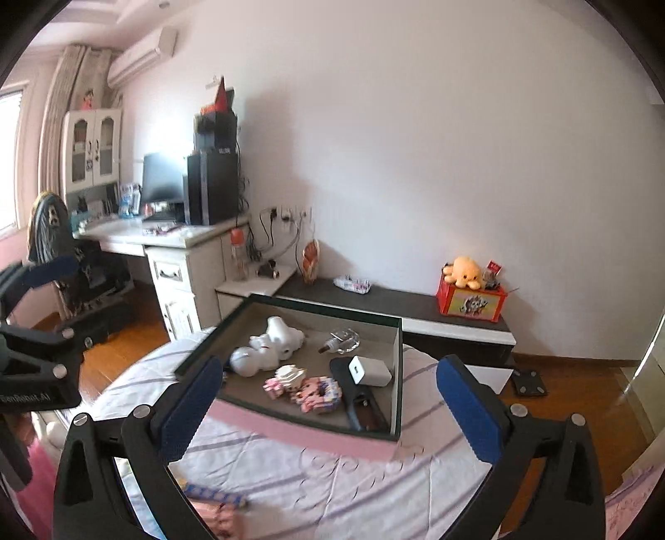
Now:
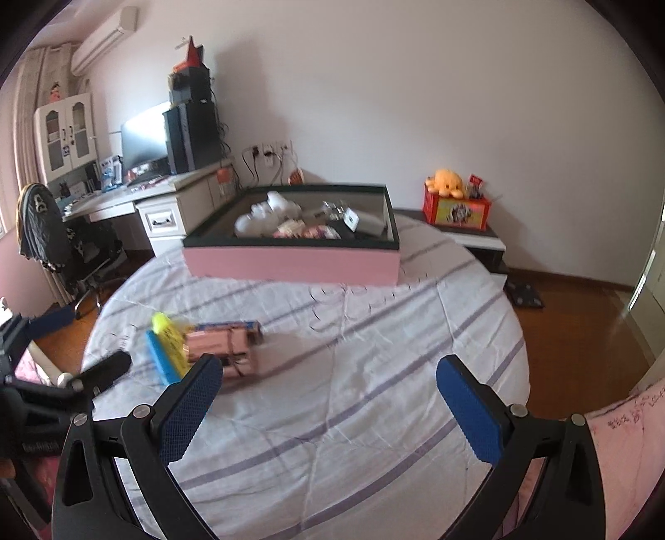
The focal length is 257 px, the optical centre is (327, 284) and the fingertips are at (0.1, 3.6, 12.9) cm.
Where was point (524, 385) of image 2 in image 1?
out of view
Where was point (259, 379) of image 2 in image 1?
out of view
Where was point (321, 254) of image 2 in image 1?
[315, 433]
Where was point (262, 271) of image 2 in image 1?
[255, 426]
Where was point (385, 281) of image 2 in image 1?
[379, 456]
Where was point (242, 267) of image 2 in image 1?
[234, 419]
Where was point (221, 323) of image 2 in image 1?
[210, 490]
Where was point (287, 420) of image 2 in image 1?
out of view
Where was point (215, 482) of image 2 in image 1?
out of view
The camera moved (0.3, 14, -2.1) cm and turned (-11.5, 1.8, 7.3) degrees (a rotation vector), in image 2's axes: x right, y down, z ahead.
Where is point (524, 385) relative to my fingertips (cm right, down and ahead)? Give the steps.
Same point in image 1: out of view, so can't triangulate
Estimated depth ≈ 16.7 cm
Right of the camera ≈ 17.7 cm
Down from the camera ≈ 9.0 cm
From the fingertips = (right, down, depth) - fingertips = (17.7, 9.0, 16.7) - (0.1, 3.6, 12.9) = (17.6, 5.4, 3.8) cm
Would the fingertips close on that exact spot? no
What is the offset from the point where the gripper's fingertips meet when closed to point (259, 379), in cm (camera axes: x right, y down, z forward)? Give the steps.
Same point in image 1: out of view, so can't triangulate
Estimated depth ≈ 19.7 cm
Right of the camera ≈ -5.6 cm
Down from the camera ≈ 7.9 cm
From the fingertips = (right, down, depth) - fingertips = (-5.6, 7.9, 19.7) - (0.1, 3.6, 12.9) = (-5.7, 4.3, 6.8) cm
Would the fingertips close on that exact spot? no
